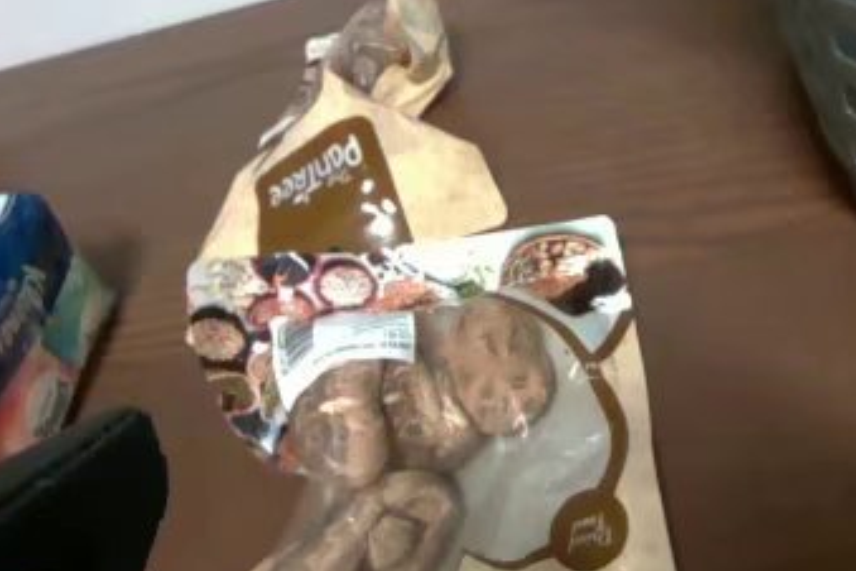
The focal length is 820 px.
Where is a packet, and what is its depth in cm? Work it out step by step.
Pixel: (440, 392)
Opposite edges: (254, 444), (647, 416)
Apparent size = sqrt((647 - 254)**2 + (444 - 416)**2) = 394 px
True size ~ 12.7 cm
Distance = focal length * true size / apparent size = 820 * 12.7 / 394 = 26.4 cm
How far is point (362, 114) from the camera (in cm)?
37.5
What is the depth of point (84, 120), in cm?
56.5
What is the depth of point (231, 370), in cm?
27.1
